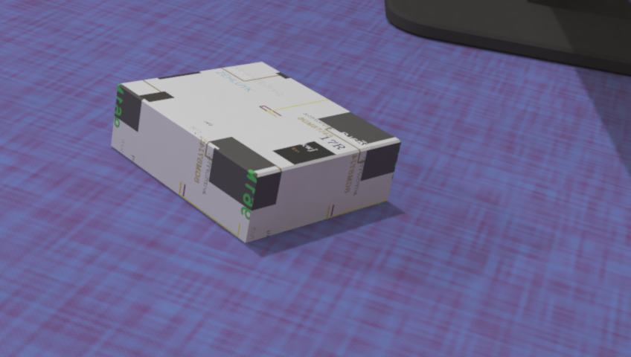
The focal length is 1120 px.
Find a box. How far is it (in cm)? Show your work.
Position in the image: (254, 148)
Edges: (130, 82), (355, 210)
Apparent size = √((355 − 130)² + (210 − 82)²) = 259 px
Actual size ≈ 9.8 cm
Distance = focal length × actual size / apparent size = 1120 × 9.8 / 259 = 42.4 cm
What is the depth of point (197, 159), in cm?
40.0
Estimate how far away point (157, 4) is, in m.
0.602
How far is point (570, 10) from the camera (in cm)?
70.7
